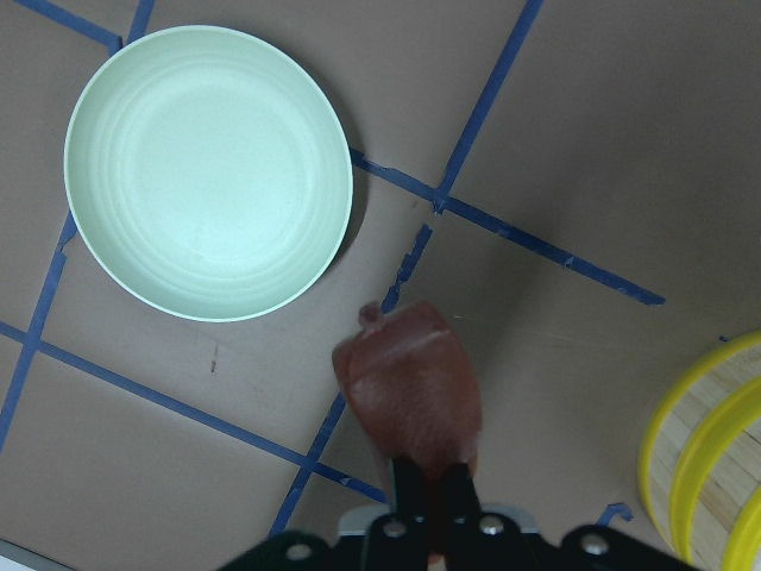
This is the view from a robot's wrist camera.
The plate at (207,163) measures 0.198 metres across.
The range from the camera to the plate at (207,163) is 0.396 metres.
